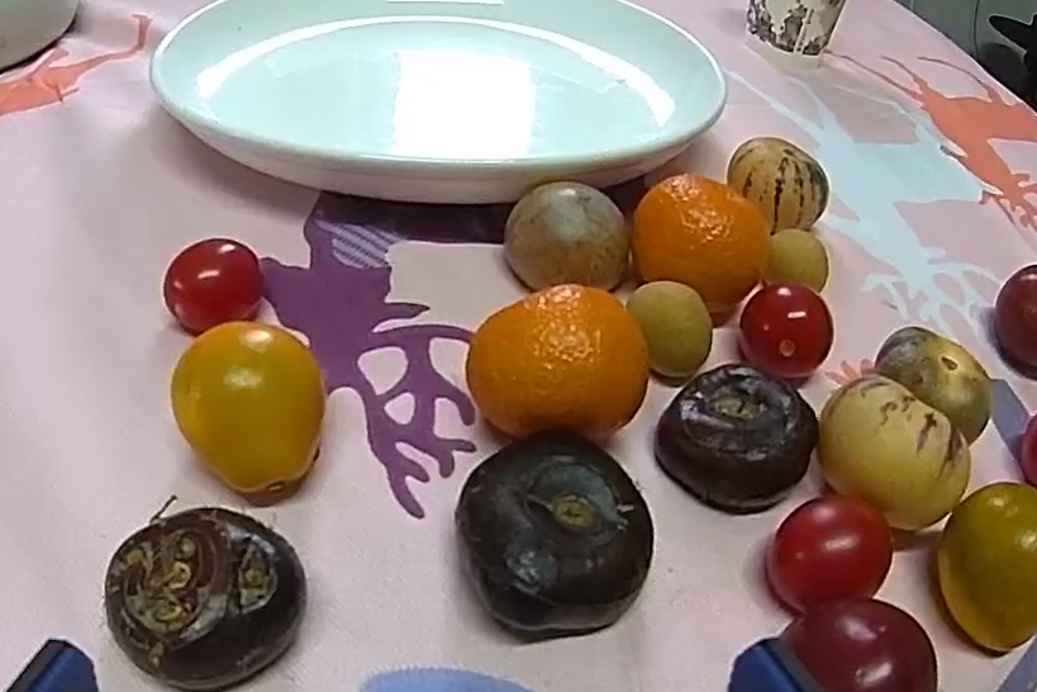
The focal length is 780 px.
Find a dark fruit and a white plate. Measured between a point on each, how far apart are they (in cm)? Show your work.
Dark fruit: pixel (553, 524), depth ≈ 16.4 cm
White plate: pixel (399, 83), depth ≈ 34.1 cm
Offset in the image plane ≈ 18.4 cm
Depth offset = 34.1 − 16.4 = 17.7 cm
Straight-line distance = √(offset in the image plane² + depth offset²) = √(18.4² + 17.7²) = 25.5 cm
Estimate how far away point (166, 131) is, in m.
0.315
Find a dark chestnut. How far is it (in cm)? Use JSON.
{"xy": [737, 437], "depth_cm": 18.3}
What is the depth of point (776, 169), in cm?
26.0
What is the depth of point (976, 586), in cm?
15.0
